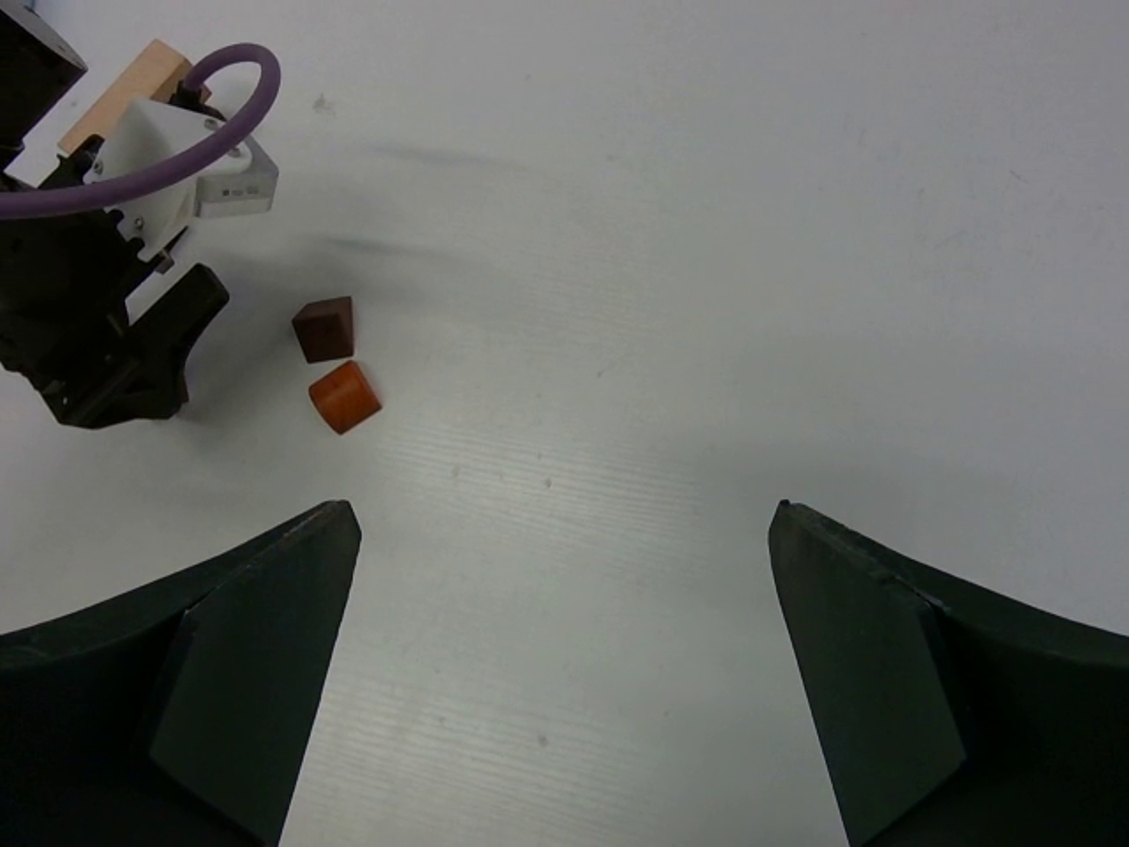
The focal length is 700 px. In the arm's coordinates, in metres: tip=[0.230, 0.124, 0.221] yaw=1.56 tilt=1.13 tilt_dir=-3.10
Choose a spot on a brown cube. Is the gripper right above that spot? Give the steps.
Brown cube: at (323, 325)
Spot straight below the gripper: (614, 573)
Error right in the picture: about -0.164 m
Error up in the picture: about 0.141 m
Picture right, in the arm's axes = (cos(yaw), sin(yaw)) = (cos(1.56), sin(1.56)) = (0.011, 1.000)
Picture up, in the arm's axes = (-sin(yaw), cos(yaw)) = (-1.000, 0.011)
Move = error right * picture right + error up * picture up = -0.164 * (0.011, 1.000) + 0.141 * (-1.000, 0.011) = (-0.143, -0.162) m
Target = tip + move = (0.230, 0.124) + (-0.143, -0.162) = (0.087, -0.038) m
Distance to move = sqrt((-0.143)^2 + (-0.162)^2) = 0.216 m
Lined up (within 0.02 m)? 0.216 >= 0.02, so no
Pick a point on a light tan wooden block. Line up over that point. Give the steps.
Light tan wooden block: at (150, 78)
Spot straight below the gripper: (614, 573)
Error right in the picture: about -0.268 m
Error up in the picture: about 0.290 m
Picture right, in the arm's axes = (cos(yaw), sin(yaw)) = (cos(1.56), sin(1.56)) = (0.011, 1.000)
Picture up, in the arm's axes = (-sin(yaw), cos(yaw)) = (-1.000, 0.011)
Move = error right * picture right + error up * picture up = -0.268 * (0.011, 1.000) + 0.290 * (-1.000, 0.011) = (-0.293, -0.265) m
Target = tip + move = (0.230, 0.124) + (-0.293, -0.265) = (-0.063, -0.141) m
Distance to move = sqrt((-0.293)^2 + (-0.265)^2) = 0.395 m
Lined up already (within 0.02 m)? 0.395 >= 0.02, so no
